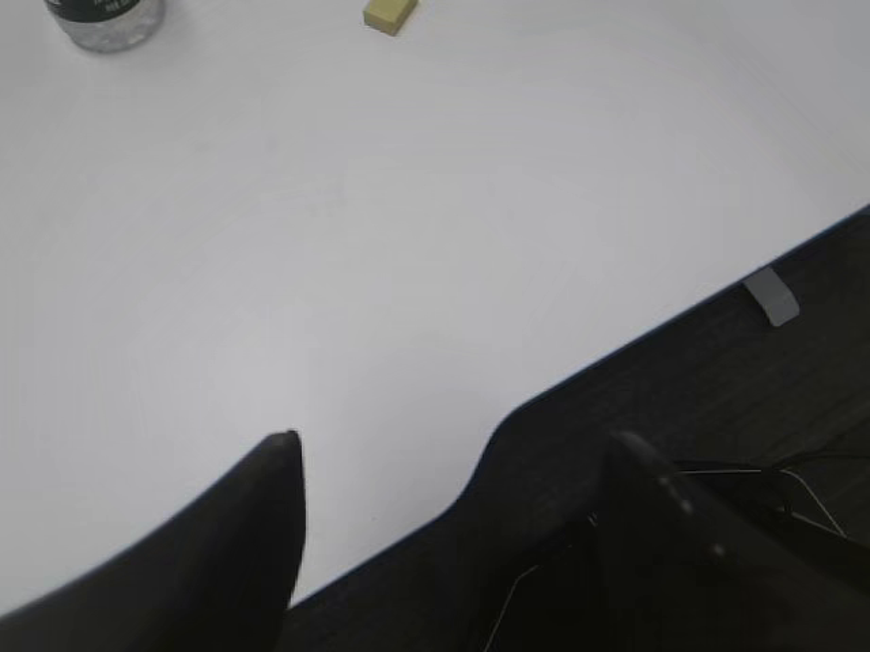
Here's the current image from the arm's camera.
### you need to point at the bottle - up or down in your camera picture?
Up

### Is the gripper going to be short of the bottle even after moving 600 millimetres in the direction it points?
Nope

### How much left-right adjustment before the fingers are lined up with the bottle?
Left: 191 millimetres

